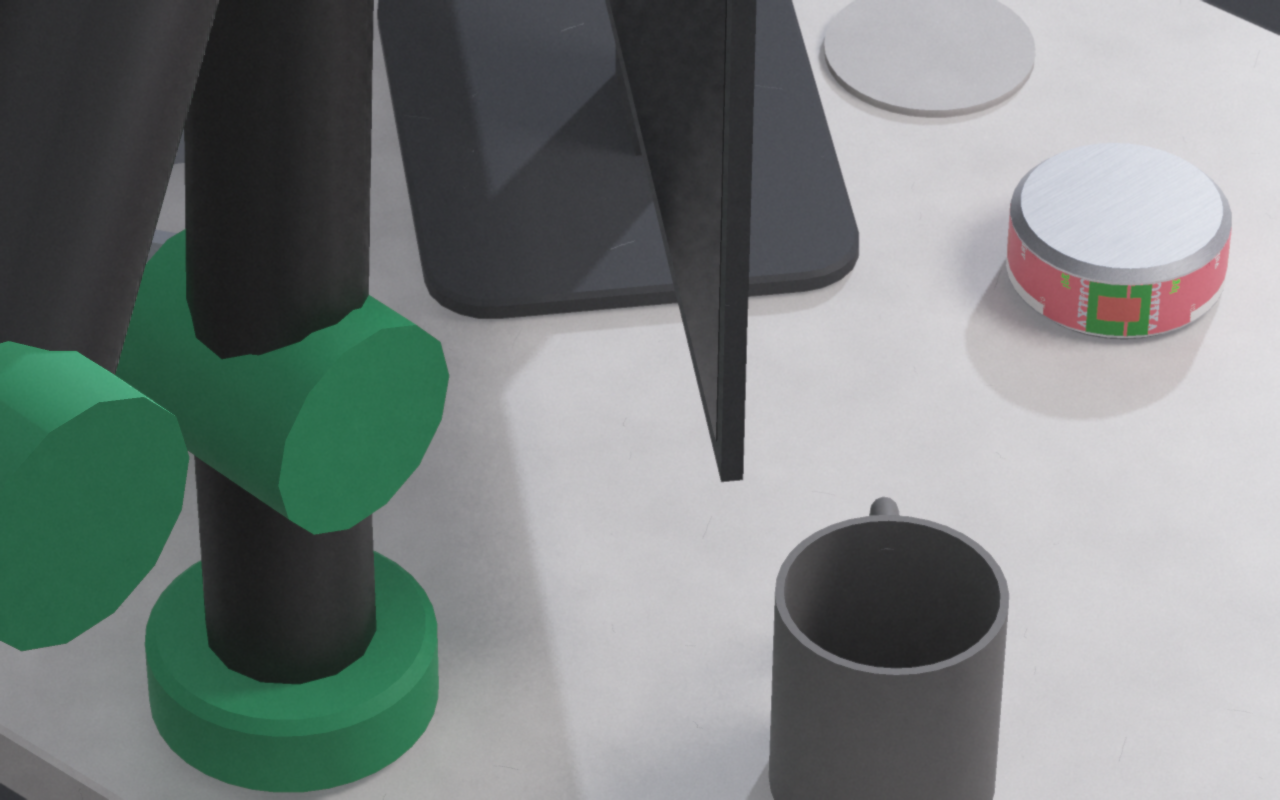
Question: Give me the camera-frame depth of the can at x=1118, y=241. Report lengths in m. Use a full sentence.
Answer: From the lens, the can at x=1118, y=241 is about 1.89 m away.

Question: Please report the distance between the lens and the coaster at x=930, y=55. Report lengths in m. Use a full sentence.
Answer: The coaster at x=930, y=55 is at a depth of 2.03 m.

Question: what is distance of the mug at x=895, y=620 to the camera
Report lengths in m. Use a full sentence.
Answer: The mug at x=895, y=620 lies at roughly 1.72 m from the camera.

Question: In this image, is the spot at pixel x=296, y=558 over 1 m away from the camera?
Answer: yes

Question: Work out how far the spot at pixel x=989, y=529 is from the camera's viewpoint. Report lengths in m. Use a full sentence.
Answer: In camera coordinates, the spot at pixel x=989, y=529 has a depth of 1.82 m.

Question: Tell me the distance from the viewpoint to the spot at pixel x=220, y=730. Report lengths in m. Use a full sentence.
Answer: The depth of the spot at pixel x=220, y=730 is 1.70 m.

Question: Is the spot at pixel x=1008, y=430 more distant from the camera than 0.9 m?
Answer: yes

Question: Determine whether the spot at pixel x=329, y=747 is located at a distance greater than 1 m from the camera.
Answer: yes

